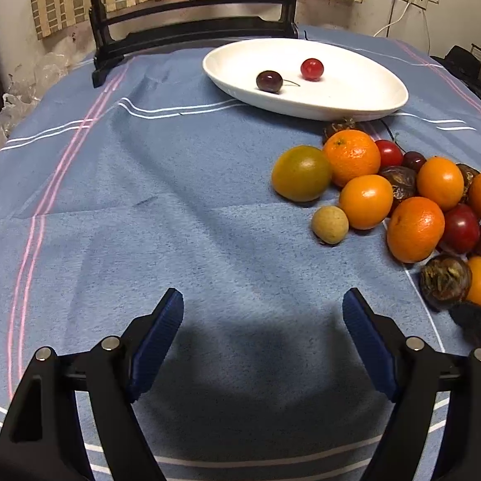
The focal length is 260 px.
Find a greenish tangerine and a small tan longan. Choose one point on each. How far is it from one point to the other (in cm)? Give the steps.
Greenish tangerine: at (301, 173), depth: about 15.5 cm
Small tan longan: at (329, 224), depth: about 14.7 cm
Difference in the image plane: about 3.6 cm
Depth difference = 15.5 - 14.7 = 0.8 cm
Straight-line distance = sqrt(difference in the image plane^2 + depth difference^2) = sqrt(3.6^2 + 0.8^2) = 3.7 cm
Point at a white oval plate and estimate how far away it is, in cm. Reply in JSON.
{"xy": [347, 110], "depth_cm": 19.1}
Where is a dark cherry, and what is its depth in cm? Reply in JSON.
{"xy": [269, 81], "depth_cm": 23.6}
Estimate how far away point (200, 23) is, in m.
0.328
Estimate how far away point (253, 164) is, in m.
0.195
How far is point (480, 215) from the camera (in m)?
0.141
